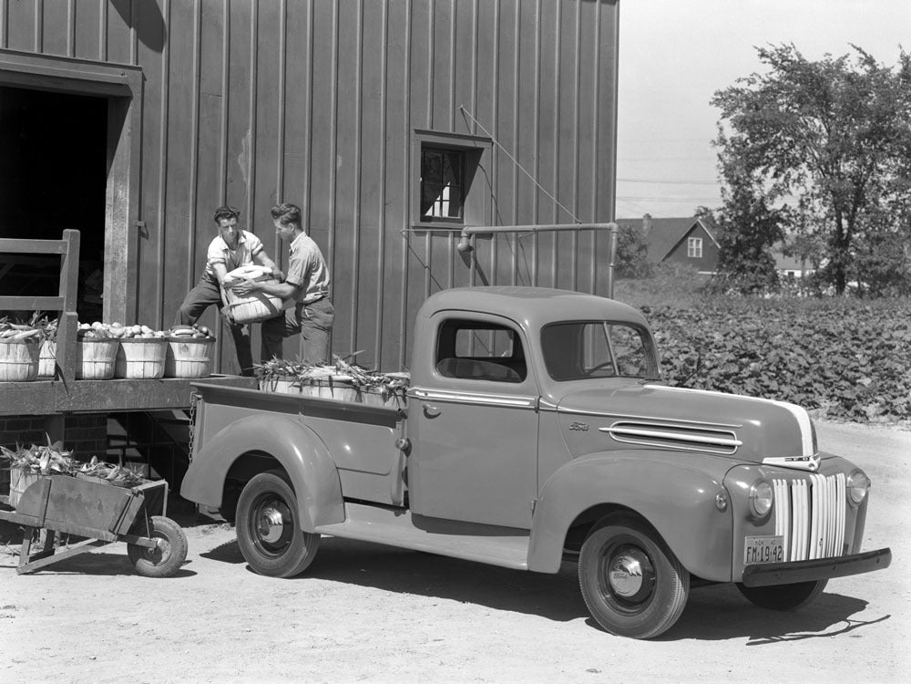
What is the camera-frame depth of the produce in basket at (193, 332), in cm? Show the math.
Opposite edges: (165, 332), (212, 333)
Actual size across the view: about 35.0 cm
Size in pixels = sqrt((212 - 165)^2 + (333 - 332)^2) = 47 px
Focal length: about 1190 px
Depth = focal length * actual size / size in pixels = 1190 * 35.0 / 47 = 886.2 cm
